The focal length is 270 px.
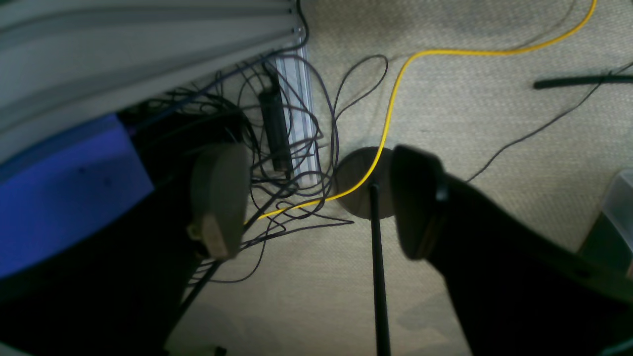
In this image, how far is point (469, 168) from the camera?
0.70 metres

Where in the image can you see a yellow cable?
[392, 98]

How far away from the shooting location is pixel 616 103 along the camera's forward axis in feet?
1.85

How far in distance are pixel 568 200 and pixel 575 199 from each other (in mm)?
14

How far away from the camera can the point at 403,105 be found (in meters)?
0.64

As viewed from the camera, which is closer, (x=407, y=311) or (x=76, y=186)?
(x=76, y=186)

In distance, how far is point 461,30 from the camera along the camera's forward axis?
21.22 inches

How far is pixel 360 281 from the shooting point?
1.02m

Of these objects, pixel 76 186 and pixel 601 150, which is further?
pixel 601 150

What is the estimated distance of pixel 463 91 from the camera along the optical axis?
59.9 cm

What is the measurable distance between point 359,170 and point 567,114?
0.48 metres

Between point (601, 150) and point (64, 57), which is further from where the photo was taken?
point (601, 150)

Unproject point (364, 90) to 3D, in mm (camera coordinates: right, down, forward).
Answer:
(110, -205, 629)

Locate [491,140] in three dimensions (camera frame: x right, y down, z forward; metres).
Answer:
(0.420, -0.093, 0.649)

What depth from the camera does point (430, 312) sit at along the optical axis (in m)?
1.04

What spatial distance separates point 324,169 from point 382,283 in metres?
0.37

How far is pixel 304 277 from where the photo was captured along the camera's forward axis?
1055 millimetres

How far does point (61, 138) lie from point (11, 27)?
0.141ft
